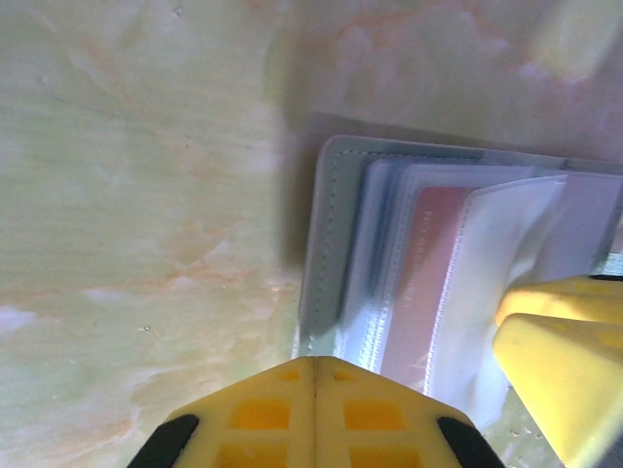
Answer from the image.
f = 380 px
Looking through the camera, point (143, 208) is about 7.4 centimetres away.
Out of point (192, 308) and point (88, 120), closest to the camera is point (88, 120).
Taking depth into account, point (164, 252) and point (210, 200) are 1.4 centimetres apart.
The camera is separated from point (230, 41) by 7.2 centimetres.
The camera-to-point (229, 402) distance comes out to 6.9 centimetres.
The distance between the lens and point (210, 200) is 8.0 centimetres.
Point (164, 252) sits 7.9 centimetres from the camera.
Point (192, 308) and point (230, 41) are 5.6 centimetres apart.
